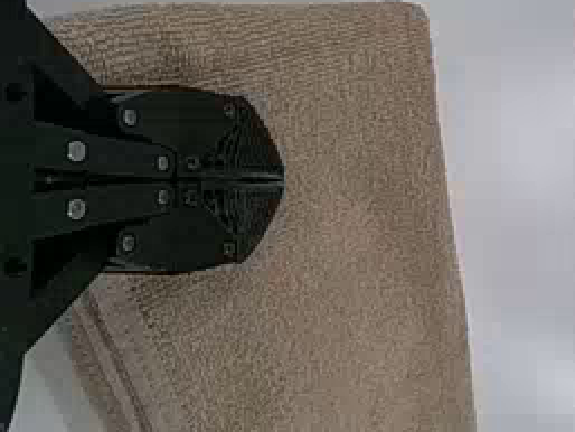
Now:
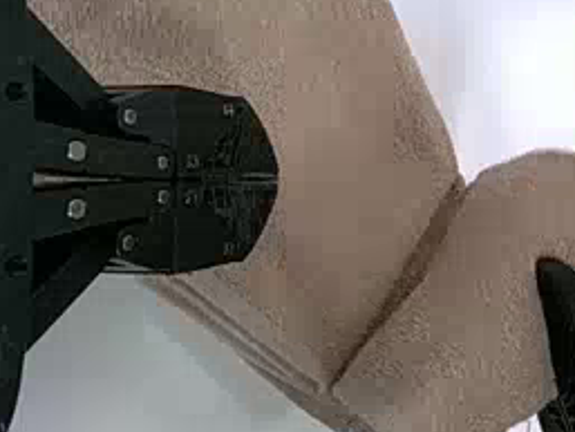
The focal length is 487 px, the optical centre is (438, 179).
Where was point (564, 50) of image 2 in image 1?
[571, 164]
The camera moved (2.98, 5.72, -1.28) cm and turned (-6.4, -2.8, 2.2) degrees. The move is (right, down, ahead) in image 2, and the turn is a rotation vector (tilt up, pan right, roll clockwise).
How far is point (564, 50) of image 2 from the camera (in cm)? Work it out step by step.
In image 1: (571, 164)
Lens distortion: small
With the camera's turn undone = (571, 164) rotated by (6.4, 2.8, -2.2) degrees = (597, 103)
Shift in y = 103 - 50 = 53 px
Pixels from centre = 103 - 179 = -76 px
Depth = (focal length × move down - pixels from centre × move ahead) / shift = (487 × 5.72 - (-76) × (-1.28)) / 53 = (2785.64 - 97.28) / 53 = 2688.36 / 53 = 50.7 cm
